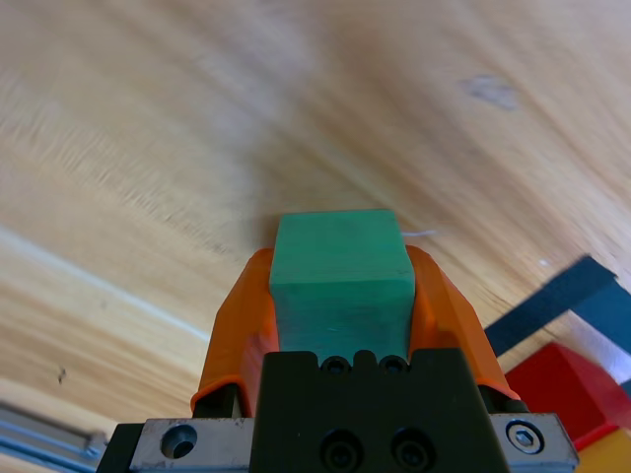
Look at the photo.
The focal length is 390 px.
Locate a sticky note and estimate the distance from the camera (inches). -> Not found.
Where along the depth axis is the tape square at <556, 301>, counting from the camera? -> ~6.3 in.
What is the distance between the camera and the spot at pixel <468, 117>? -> ~4.8 in.
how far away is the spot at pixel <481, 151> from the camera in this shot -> ~5.0 in.
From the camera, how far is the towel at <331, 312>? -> Towel not found.
